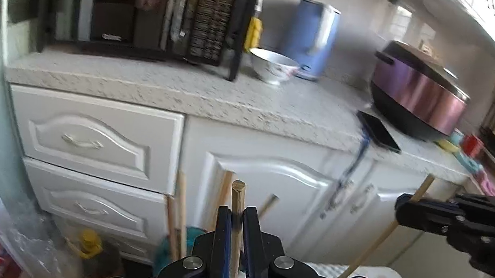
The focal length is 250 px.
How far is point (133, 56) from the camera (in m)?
0.529
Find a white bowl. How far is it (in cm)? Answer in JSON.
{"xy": [273, 65], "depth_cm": 52.8}
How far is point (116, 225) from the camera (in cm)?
63.6
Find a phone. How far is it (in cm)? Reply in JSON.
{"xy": [378, 132], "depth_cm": 50.6}
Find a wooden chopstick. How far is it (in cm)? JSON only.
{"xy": [237, 199], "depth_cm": 11.6}
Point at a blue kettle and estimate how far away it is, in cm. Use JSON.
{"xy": [313, 39], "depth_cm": 61.9}
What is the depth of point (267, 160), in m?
0.541
